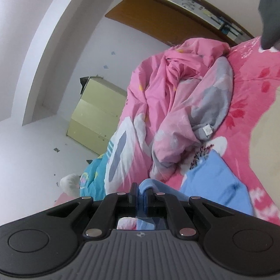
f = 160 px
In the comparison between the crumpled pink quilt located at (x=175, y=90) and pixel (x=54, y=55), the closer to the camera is the crumpled pink quilt located at (x=175, y=90).
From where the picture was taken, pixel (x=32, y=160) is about six feet away.
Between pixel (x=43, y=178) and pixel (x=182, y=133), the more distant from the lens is pixel (x=43, y=178).
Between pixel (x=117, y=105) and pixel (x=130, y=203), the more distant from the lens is pixel (x=117, y=105).
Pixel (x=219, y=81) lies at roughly two feet from the camera.
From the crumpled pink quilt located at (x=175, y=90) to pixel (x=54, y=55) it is eight feet.
